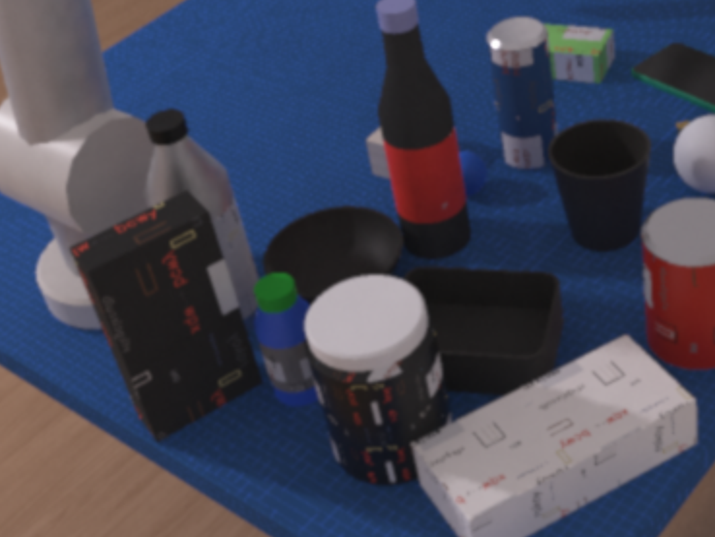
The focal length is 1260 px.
depth to the bottle at <283, 338> - 0.93 metres
far object the ball at <714, 154> vs the point at <462, 105> - the point at <462, 105>
depth gap the point at <390, 126> vs the box at <555, 446> - 0.16 metres
the point at <578, 439> z-depth - 0.84 metres
camera depth of the point at <413, 446> - 0.86 metres
